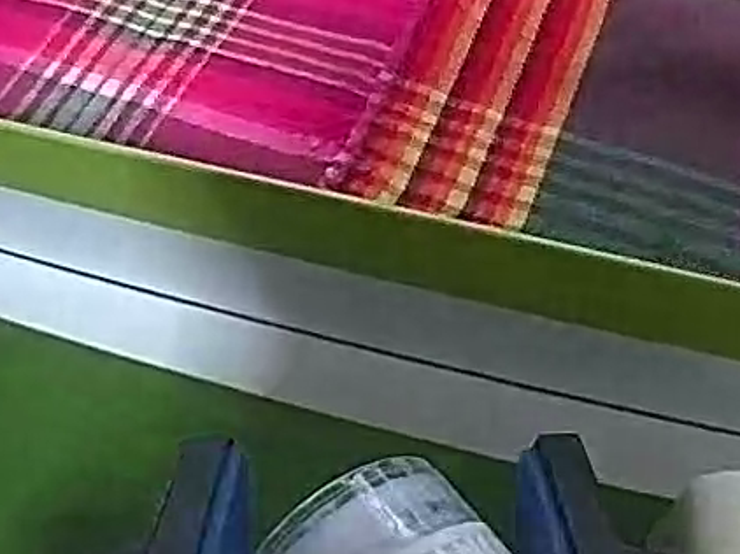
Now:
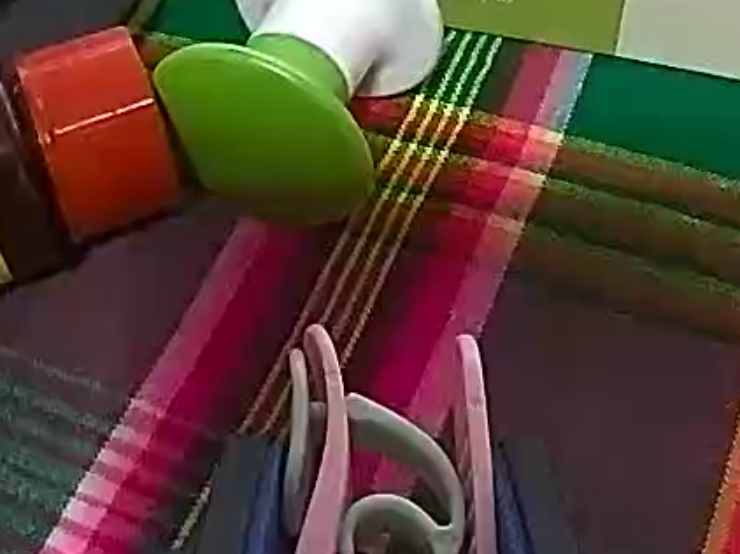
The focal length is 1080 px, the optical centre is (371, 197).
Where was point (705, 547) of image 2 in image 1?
out of view
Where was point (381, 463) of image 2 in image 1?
out of view
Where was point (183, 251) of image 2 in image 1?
out of view
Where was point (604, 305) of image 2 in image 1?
out of view
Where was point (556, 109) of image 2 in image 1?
out of view
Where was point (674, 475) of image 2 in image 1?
out of view
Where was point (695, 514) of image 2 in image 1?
out of view
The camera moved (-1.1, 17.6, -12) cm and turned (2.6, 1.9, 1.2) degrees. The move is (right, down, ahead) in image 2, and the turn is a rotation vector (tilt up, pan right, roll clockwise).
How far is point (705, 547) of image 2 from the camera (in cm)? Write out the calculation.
Same point in image 1: out of view, so can't triangulate
Depth by eye: about 12.3 cm
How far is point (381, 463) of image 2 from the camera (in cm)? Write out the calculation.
Same point in image 1: out of view, so can't triangulate
Depth by eye: about 12.1 cm
